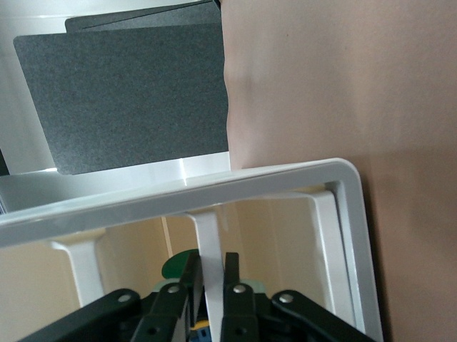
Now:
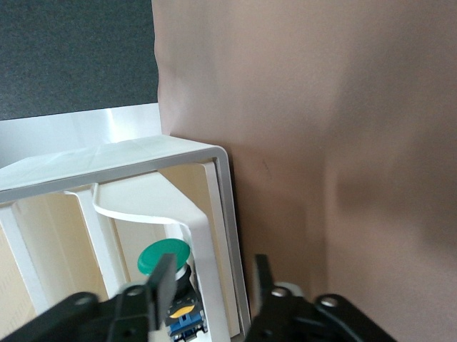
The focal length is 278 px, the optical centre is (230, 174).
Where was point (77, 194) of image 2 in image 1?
[71, 247]
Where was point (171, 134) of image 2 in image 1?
[243, 167]
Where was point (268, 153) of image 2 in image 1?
out of view
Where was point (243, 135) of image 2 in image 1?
[412, 124]
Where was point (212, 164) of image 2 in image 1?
[329, 195]
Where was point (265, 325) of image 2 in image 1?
on the gripper
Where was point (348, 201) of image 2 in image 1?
out of view
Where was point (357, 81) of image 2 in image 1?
out of view
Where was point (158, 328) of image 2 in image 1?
on the gripper
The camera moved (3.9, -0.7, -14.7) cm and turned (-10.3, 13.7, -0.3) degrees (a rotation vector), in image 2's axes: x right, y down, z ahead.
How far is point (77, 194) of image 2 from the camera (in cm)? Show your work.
Match in image 1: (71, 247)
Lens distortion: small
Corrected for the turn = (71, 247) rotated by (10.3, -13.7, 0.3) degrees = (-26, 203)
Disparity in x = -26 - 77 = -103 px
Pixels from centre = -26 - 230 = -256 px
Depth = (focal length * move right - pixels from centre * move ahead) / disparity = (278 * 3.9 - (-256) * (-14.7)) / (-103) = (1084.2 - 3763.2) / (-103) = -2679 / (-103) = 26.0 cm
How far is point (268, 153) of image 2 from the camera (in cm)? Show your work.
Match in image 1: out of view, so can't triangulate
Depth by eye ~ 24.0 cm
